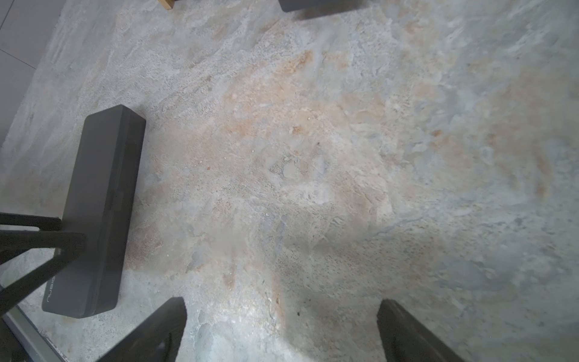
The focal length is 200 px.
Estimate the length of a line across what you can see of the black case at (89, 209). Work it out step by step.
True size: about 7.2 cm
Edge pixels: (65, 204), (129, 218)
Apparent size = sqrt((129 - 65)^2 + (218 - 204)^2) = 66 px
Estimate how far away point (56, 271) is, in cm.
16.2
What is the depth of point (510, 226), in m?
0.110
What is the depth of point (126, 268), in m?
0.205
